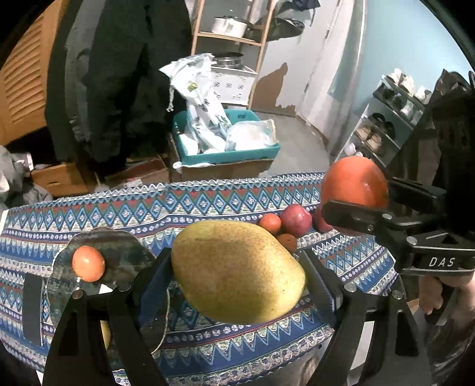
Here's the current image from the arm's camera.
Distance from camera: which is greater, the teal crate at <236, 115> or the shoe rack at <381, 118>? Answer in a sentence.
Of the teal crate at <236, 115> and the shoe rack at <381, 118>, the one sitting further away is the shoe rack.
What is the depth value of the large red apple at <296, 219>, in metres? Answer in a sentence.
The depth of the large red apple at <296, 219> is 0.345 metres.
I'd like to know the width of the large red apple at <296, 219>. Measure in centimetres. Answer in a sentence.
The large red apple at <296, 219> has a width of 6.6 centimetres.
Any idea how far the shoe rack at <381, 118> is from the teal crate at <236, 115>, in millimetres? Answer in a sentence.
The 3D distance between the shoe rack at <381, 118> and the teal crate at <236, 115> comes to 1036 millimetres.
